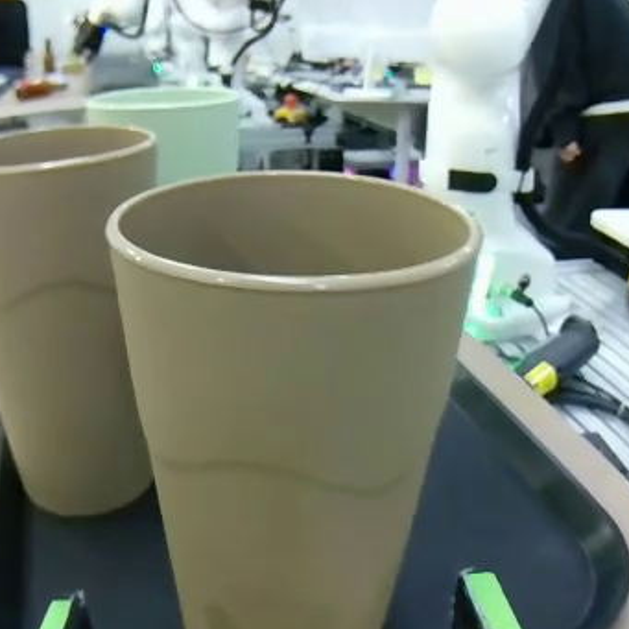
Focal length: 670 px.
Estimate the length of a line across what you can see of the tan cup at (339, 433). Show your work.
True span: about 7.0 cm
Edge pixels: (154, 465), (442, 416)
Apparent span = sqrt((442 - 154)^2 + (465 - 416)^2) = 292 px
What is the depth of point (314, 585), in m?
0.162
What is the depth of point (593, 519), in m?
0.267
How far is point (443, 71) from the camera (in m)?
0.655
